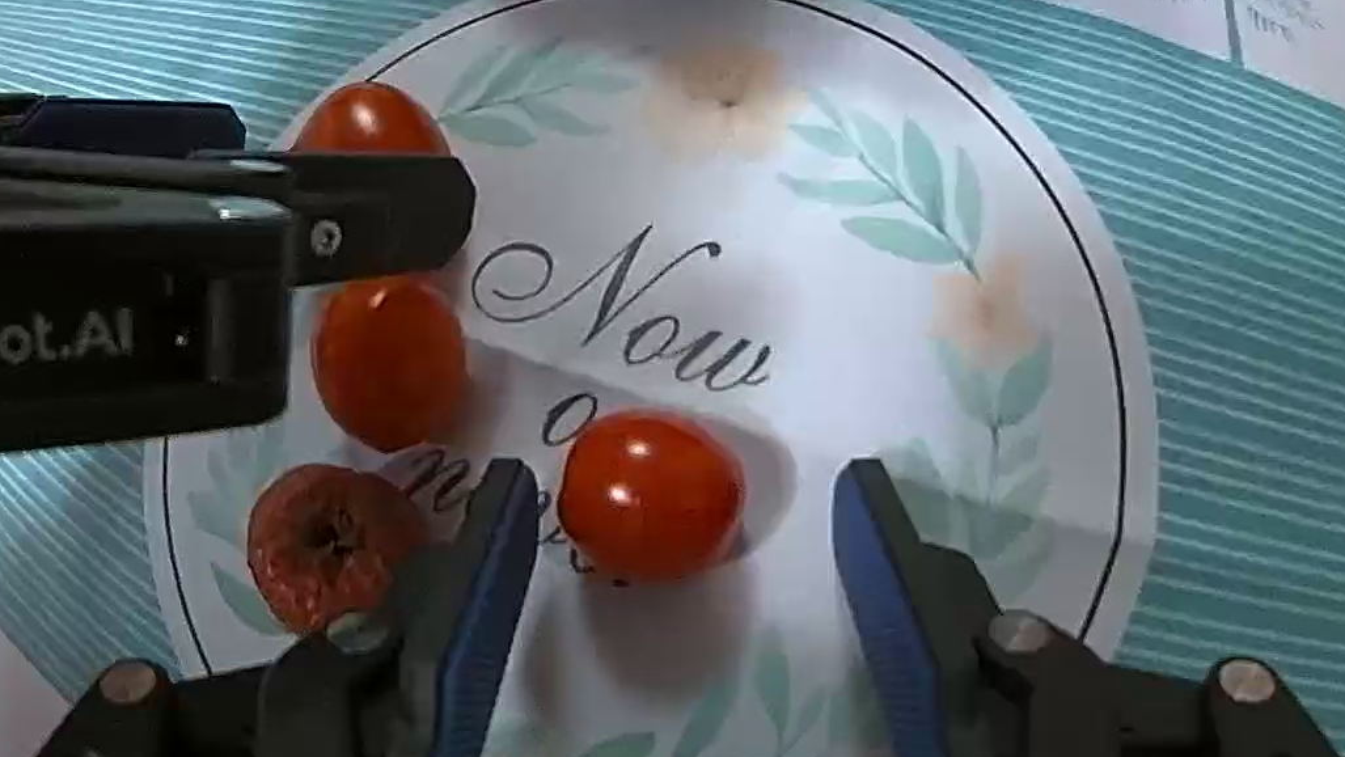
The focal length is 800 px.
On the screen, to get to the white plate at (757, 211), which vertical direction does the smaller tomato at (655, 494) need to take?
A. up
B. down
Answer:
A
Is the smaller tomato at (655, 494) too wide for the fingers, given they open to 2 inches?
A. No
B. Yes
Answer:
A
